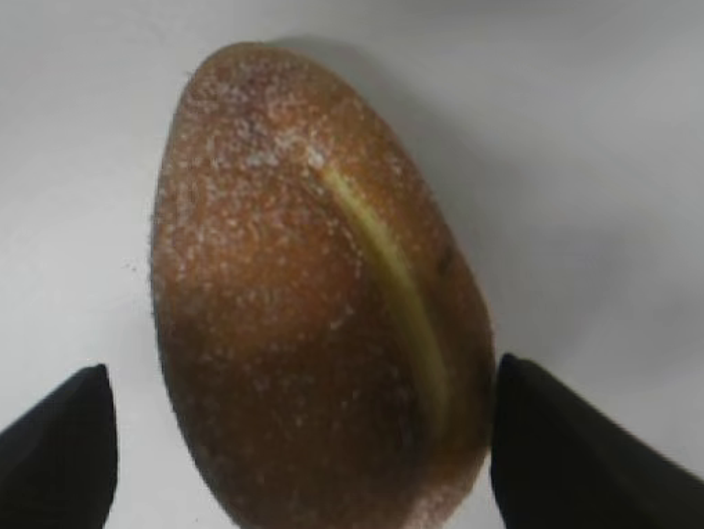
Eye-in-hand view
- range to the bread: 4.5 inches
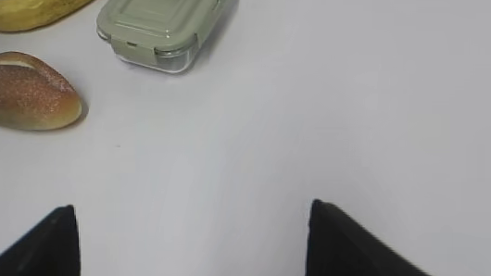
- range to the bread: 15.4 inches
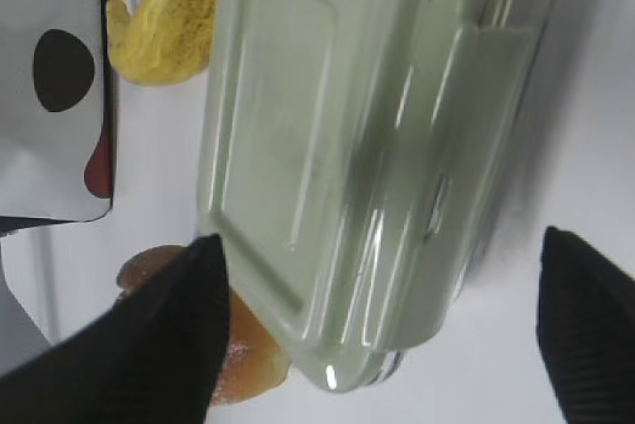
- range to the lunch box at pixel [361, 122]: 5.5 inches
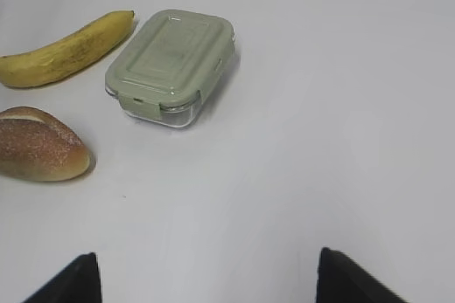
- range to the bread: 15.2 inches
